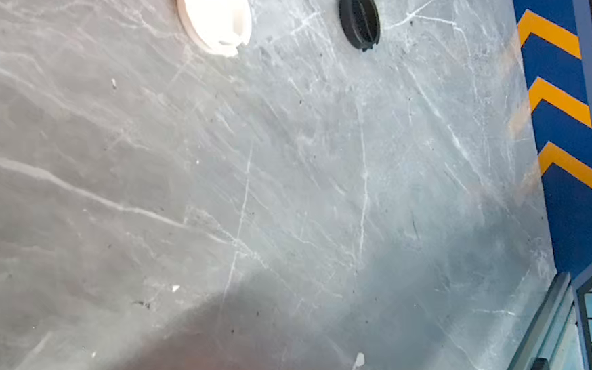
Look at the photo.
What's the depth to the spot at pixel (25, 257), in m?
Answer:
0.123
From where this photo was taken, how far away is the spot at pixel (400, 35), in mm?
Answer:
337
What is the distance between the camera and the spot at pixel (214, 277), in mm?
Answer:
175
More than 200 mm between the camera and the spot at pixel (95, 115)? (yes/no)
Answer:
no
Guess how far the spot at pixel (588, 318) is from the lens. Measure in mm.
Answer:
680
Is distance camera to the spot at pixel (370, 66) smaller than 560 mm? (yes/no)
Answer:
yes
